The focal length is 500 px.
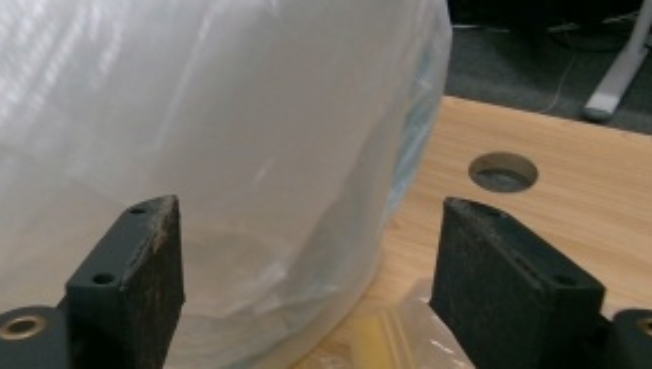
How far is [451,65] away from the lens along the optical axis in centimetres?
173.9

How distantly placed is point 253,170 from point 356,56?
0.047 meters

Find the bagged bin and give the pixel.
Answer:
[129,115]

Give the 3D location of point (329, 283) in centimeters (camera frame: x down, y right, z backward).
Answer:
(4.5, 0.1, -22.8)

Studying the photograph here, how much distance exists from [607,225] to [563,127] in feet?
0.370

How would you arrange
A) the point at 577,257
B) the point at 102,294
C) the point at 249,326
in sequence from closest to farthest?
the point at 102,294, the point at 249,326, the point at 577,257

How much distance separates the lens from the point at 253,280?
180 mm

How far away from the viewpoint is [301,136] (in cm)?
15.8

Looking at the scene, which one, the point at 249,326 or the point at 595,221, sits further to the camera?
the point at 595,221

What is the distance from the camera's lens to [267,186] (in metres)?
0.159

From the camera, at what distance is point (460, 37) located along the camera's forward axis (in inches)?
73.46

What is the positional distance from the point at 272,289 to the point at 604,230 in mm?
254

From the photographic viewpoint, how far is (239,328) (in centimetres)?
21.6

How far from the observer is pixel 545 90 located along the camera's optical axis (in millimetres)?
1564

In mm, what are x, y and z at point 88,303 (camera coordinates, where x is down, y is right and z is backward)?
(17, -33, -65)

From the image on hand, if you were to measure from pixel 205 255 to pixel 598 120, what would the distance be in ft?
4.874

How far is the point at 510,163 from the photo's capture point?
1.363 feet

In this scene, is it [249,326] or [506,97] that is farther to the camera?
[506,97]
